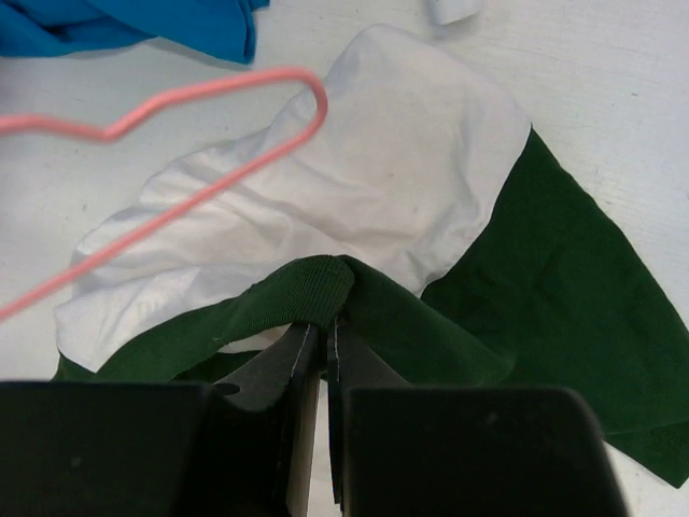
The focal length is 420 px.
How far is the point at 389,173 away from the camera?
0.826 ft

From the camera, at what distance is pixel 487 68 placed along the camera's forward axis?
0.866 ft

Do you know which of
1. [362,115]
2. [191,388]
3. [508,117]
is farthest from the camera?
[362,115]

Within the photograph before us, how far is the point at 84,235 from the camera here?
0.34 meters

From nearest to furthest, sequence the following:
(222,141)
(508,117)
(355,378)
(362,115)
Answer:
1. (355,378)
2. (508,117)
3. (362,115)
4. (222,141)

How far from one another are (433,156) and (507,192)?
0.168 ft

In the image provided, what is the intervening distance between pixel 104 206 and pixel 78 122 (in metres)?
0.07

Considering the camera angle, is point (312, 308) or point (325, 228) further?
point (325, 228)

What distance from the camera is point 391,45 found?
0.23m

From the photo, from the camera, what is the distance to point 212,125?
30.8 cm

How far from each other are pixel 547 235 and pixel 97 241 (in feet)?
0.91

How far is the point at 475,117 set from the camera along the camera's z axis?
0.737ft

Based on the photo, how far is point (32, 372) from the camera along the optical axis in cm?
36.6

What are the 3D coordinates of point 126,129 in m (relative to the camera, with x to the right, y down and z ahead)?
(-0.168, -0.104, 0.322)

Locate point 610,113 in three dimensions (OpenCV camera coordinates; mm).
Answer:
(161, -91, 252)

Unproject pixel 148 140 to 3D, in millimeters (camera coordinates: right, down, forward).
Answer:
(-150, -95, 320)

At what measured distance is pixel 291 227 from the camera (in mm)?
260

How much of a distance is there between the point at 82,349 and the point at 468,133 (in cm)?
23.1

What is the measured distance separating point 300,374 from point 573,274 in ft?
0.74

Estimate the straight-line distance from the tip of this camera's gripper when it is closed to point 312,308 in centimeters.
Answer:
2.1

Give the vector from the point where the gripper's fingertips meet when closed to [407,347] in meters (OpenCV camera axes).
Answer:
(0.033, 0.019, 0.031)

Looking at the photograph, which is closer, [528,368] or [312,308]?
[312,308]

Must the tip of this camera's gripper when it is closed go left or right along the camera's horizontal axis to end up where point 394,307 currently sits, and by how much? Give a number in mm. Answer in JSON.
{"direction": "right", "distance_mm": 26}

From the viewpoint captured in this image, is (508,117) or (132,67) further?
(132,67)

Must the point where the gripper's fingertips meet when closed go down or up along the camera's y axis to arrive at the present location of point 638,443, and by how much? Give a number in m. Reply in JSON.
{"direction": "down", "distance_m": 0.096}

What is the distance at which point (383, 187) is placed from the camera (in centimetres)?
25.5

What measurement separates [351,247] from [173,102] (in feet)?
0.59
